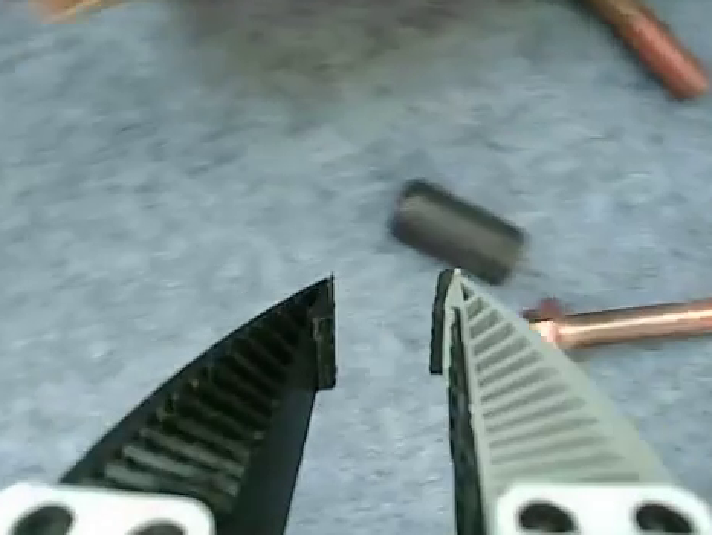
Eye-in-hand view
Lengthwise, the loose black sleeve comes in at around 3.4 centimetres.
To fit around the loose black sleeve, the fingers should spread 1.6 centimetres.
The 3D distance between the loose black sleeve at (x=459, y=233) and the copper bolt at (x=666, y=321) comes to 6.5 centimetres.
